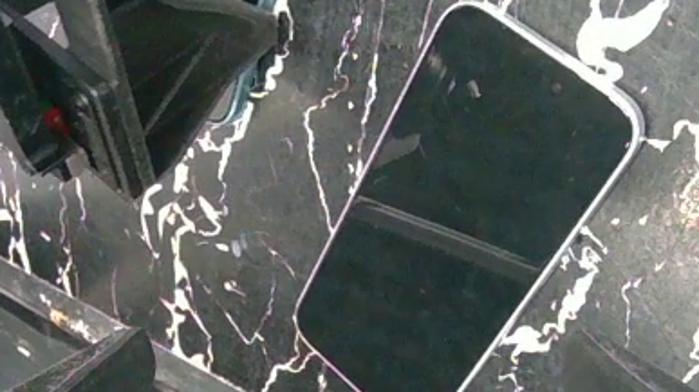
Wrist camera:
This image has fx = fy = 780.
Quick check: width of the phone @ (x=504, y=154)? (in cm)
7.0cm
camera to the phone @ (x=504, y=154) distance pls
(in cm)
23.9cm
